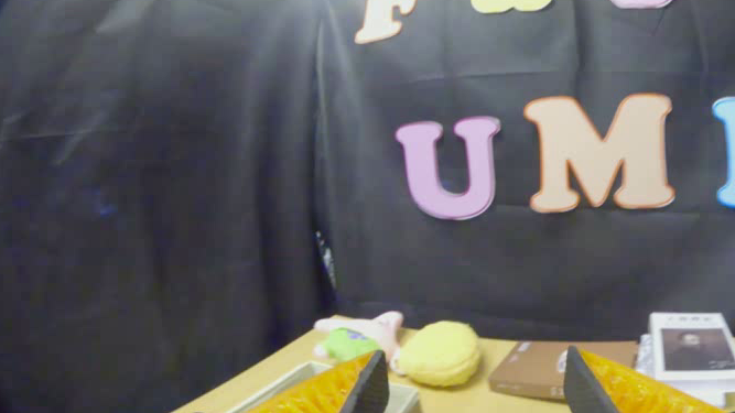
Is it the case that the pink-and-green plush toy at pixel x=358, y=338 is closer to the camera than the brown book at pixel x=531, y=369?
no
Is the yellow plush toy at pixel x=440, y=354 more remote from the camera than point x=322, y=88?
no
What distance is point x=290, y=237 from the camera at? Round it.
approx. 110 centimetres
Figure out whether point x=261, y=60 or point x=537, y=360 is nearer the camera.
point x=537, y=360
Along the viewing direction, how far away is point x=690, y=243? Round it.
approx. 59 centimetres
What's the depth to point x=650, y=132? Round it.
approx. 63 centimetres
